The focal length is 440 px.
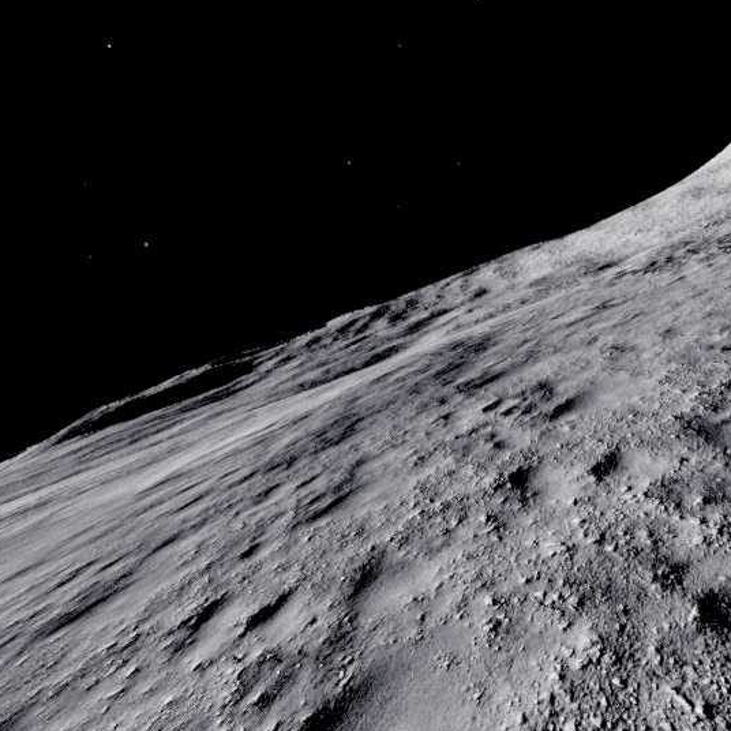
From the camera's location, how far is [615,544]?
370 cm

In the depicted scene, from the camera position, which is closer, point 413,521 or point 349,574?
point 349,574

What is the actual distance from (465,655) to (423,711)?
477 millimetres

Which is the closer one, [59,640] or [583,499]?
[583,499]

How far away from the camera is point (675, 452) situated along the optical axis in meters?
4.64

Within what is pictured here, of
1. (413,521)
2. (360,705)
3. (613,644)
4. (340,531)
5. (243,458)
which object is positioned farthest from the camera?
(243,458)

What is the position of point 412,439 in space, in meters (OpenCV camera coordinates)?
(0.98, 1.51, 8.96)

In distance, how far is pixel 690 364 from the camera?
6.82m

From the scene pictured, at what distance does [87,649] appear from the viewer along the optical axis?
5881 millimetres

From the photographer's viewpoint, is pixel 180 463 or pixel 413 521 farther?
pixel 180 463

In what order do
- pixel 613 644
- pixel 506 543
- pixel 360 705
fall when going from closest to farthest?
pixel 613 644, pixel 360 705, pixel 506 543

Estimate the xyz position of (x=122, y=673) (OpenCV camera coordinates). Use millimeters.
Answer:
(-2595, 3295, 5004)

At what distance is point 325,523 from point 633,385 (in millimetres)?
5381

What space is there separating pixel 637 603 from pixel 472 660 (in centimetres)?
123

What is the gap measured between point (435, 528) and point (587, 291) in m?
24.3

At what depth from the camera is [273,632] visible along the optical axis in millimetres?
4553

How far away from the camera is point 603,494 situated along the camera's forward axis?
445 centimetres

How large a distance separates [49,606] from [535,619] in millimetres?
8610

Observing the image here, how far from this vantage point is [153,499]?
534 inches

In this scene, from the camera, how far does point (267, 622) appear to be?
187 inches

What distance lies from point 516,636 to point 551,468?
8.52 ft

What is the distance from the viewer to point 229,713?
12.2ft

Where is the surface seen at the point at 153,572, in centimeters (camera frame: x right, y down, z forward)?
(-351, 344, 766)
